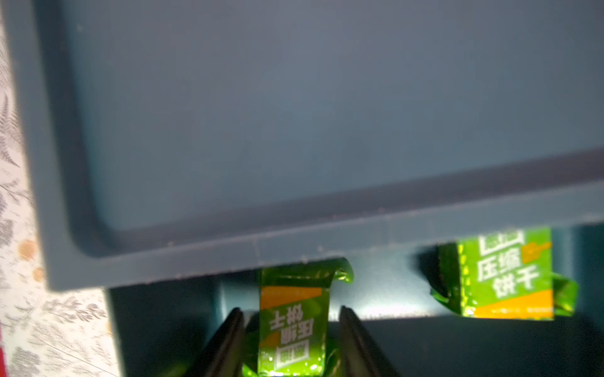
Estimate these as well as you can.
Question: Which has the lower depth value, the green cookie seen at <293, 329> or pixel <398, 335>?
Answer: The green cookie seen at <293, 329>

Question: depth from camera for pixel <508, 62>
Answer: Approx. 1.6 in

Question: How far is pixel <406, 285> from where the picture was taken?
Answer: Approx. 4.3 in

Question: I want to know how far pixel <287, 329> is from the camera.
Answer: Approx. 3.3 in

